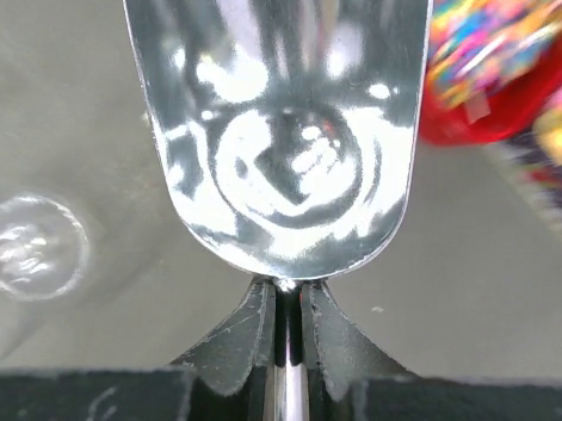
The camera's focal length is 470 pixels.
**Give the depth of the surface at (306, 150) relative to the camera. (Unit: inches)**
The distance between the lens and the surface at (306, 150) is 4.4 inches.

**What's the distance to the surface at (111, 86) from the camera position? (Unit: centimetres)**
Seen from the camera, the surface at (111, 86) lies at a depth of 25.1 centimetres.

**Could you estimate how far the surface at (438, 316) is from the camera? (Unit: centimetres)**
The camera sees the surface at (438, 316) at a depth of 27.7 centimetres.

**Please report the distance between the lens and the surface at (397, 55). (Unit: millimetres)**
The surface at (397, 55) sits 106 millimetres from the camera.

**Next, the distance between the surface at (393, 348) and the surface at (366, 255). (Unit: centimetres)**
As the crow flies, the surface at (393, 348) to the surface at (366, 255) is 18.3 centimetres.

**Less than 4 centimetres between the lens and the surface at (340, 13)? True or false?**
False

